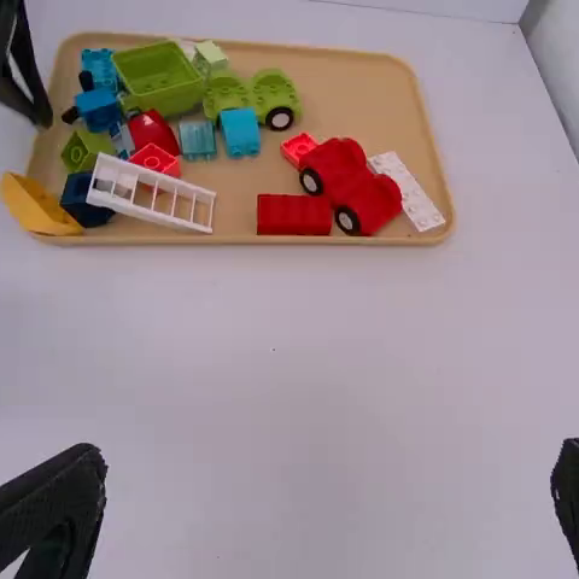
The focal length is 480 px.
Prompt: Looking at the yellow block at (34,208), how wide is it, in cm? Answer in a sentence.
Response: The yellow block at (34,208) measures 3.4 cm across.

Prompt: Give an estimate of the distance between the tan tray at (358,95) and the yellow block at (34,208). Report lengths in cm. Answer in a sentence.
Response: Measured point to point, the tan tray at (358,95) and the yellow block at (34,208) are 34.3 cm apart.

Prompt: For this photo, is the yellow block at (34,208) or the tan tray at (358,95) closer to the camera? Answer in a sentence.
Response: When the yellow block at (34,208) and the tan tray at (358,95) are compared by distance to the camera, the closer is the yellow block.

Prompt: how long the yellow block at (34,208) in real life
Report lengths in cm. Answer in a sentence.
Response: End to end, the yellow block at (34,208) spans about 6.3 cm.

